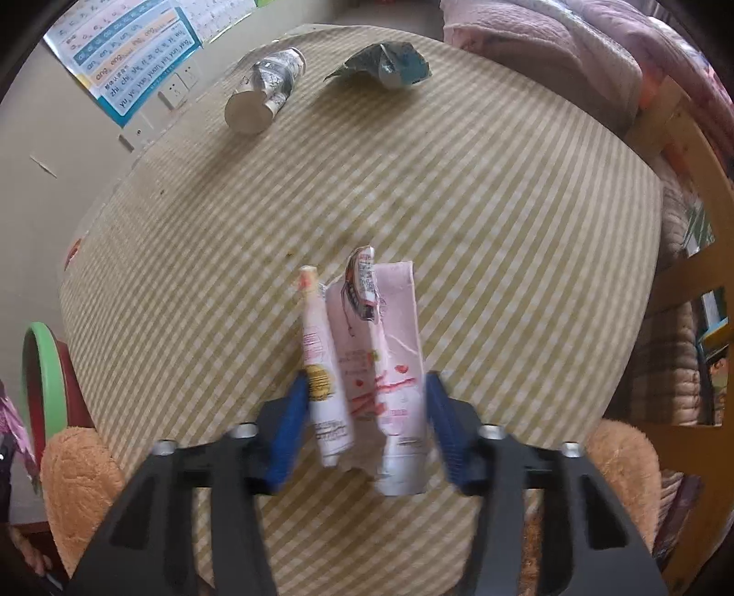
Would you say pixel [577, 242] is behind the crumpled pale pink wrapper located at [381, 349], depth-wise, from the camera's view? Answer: yes
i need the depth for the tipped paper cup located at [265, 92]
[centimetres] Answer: It's 15.9 centimetres away.
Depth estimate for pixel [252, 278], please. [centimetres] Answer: 15.5 centimetres from the camera.
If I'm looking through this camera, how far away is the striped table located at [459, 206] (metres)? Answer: It's roughly 0.151 metres from the lens.
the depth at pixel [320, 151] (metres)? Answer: Estimated at 0.173 metres.
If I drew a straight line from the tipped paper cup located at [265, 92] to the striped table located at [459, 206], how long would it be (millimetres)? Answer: I'd say 170 millimetres.
